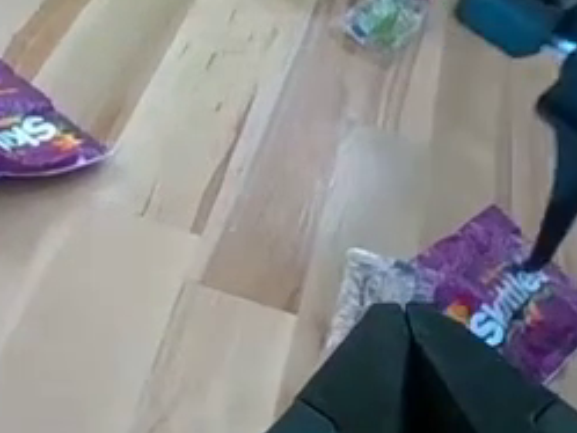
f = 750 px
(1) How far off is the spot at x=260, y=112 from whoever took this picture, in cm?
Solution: 34.9
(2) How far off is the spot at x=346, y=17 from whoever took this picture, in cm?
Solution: 41.3
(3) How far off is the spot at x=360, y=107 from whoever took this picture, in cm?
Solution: 36.8
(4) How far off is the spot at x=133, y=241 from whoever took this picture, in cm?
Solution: 28.7
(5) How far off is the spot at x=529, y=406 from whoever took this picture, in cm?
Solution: 7.1
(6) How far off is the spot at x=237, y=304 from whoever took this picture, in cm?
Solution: 28.1
